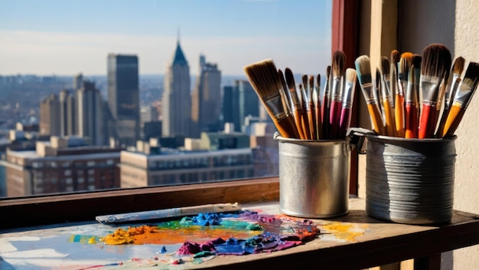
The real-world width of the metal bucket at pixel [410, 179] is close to 0.117 meters.
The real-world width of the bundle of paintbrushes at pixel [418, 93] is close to 0.146 meters.
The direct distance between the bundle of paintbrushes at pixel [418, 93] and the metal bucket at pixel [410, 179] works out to 0.117 meters.
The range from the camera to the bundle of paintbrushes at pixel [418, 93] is 1.068 meters.
